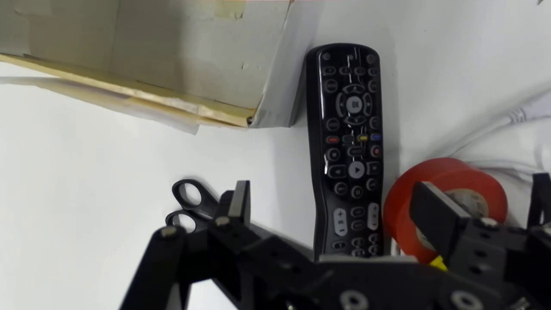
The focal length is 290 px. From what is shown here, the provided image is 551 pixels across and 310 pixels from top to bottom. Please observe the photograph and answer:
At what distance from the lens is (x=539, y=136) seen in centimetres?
18.2

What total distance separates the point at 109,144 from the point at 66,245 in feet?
0.398

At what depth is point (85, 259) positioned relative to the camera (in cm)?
29.5

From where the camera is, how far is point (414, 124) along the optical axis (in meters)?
0.201

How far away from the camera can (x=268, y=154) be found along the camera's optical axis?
0.233m

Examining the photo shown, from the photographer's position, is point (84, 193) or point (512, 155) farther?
point (84, 193)

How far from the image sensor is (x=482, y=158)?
0.631 ft

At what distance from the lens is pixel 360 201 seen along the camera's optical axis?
0.610 feet

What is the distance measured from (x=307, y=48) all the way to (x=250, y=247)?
0.160 m

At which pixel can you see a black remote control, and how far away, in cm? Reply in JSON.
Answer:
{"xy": [353, 142], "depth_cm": 18.0}

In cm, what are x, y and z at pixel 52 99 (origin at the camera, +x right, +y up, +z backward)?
(-21.4, 5.4, -28.9)

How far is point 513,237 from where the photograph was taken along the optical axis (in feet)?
0.344

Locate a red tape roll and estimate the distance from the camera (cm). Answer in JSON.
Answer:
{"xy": [403, 202], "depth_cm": 17.1}

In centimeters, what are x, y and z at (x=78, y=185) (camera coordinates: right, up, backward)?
(-19.0, -3.1, -29.0)

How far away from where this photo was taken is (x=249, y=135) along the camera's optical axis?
0.773 ft

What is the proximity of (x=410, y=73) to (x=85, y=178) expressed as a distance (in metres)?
0.299

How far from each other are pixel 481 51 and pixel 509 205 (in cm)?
10.0

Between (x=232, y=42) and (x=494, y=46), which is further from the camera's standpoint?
(x=232, y=42)

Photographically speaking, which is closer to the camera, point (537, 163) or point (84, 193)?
point (537, 163)

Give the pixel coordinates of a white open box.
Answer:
(280, 86)
